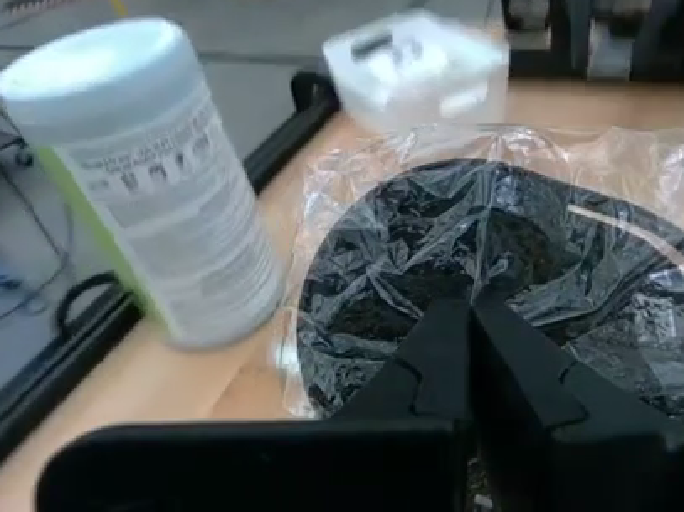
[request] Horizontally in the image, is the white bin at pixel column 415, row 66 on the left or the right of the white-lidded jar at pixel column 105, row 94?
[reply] Right.
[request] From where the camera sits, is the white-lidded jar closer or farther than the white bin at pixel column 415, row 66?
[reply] Closer.
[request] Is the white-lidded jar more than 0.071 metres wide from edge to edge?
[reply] Yep.
